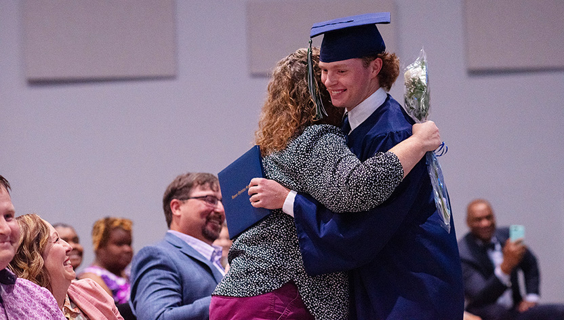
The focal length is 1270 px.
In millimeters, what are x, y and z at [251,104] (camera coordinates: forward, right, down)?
(13578, -321, -588)

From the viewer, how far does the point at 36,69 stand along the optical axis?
43.1 ft

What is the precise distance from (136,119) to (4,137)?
1.37m

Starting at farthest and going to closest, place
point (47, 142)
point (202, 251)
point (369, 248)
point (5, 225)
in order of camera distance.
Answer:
point (47, 142) → point (202, 251) → point (369, 248) → point (5, 225)

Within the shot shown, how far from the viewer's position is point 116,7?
13.3 meters

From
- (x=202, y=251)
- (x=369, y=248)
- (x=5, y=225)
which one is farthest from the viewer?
(x=202, y=251)

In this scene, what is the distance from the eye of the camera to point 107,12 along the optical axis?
43.6 ft

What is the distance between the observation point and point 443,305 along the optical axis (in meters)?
4.00

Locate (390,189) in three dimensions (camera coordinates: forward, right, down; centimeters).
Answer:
(388, 33, 9)

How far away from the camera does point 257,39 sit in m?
13.5

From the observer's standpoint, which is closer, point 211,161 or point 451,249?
point 451,249

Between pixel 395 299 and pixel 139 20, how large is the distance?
972 cm

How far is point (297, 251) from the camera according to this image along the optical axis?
4258 millimetres

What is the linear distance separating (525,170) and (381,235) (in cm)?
1025

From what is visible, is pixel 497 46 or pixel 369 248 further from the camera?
pixel 497 46

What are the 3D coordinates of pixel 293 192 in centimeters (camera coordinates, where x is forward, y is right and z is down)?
(424, 4, 11)

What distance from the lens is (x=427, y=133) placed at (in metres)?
4.07

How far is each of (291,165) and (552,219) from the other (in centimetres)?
1005

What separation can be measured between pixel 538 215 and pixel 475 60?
1.83m

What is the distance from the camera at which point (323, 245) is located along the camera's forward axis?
407 centimetres

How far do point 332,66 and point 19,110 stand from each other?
927 centimetres

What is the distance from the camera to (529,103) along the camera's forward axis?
46.1 ft
